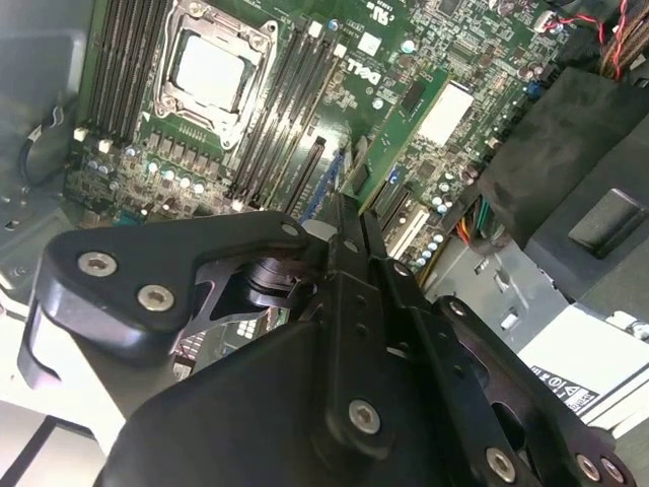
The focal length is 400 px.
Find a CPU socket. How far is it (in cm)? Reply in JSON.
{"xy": [217, 60], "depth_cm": 28.8}
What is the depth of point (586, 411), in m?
0.247
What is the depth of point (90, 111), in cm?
31.5
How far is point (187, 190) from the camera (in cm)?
35.0
